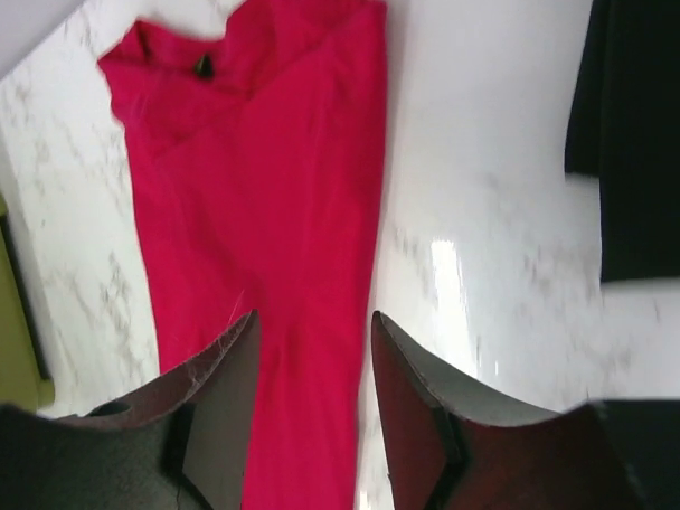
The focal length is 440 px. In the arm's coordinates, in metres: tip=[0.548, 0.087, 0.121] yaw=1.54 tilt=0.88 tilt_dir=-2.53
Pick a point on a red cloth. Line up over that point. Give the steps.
Red cloth: at (256, 160)
Spot straight below the gripper: (436, 267)
Error right in the image: about -0.120 m
Error up in the image: about 0.058 m
Image right, in the arm's axes = (cos(yaw), sin(yaw)) = (cos(1.54), sin(1.54)) = (0.031, 1.000)
Image up, in the arm's axes = (-sin(yaw), cos(yaw)) = (-1.000, 0.031)
Move = error right * image right + error up * image up = -0.120 * (0.031, 1.000) + 0.058 * (-1.000, 0.031) = (-0.062, -0.118) m
Goal = tip + move = (0.548, 0.087) + (-0.062, -0.118) = (0.486, -0.031) m
Length of the move = sqrt((-0.062)^2 + (-0.118)^2) = 0.133 m
Already lined up (within 0.02 m)? 0.133 >= 0.02, so no
